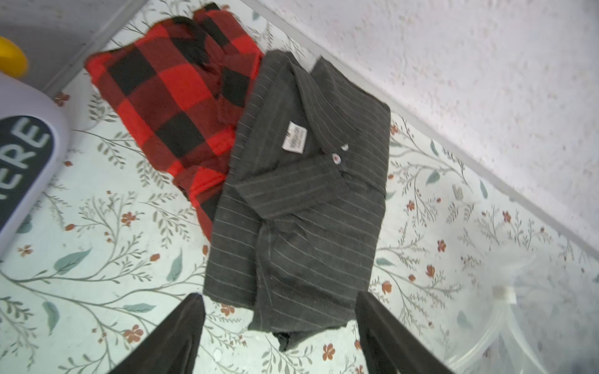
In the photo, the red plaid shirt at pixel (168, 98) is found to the left of the gripper.
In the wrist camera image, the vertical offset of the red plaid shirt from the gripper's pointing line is 66 mm up.
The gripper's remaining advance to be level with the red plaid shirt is 170 mm.
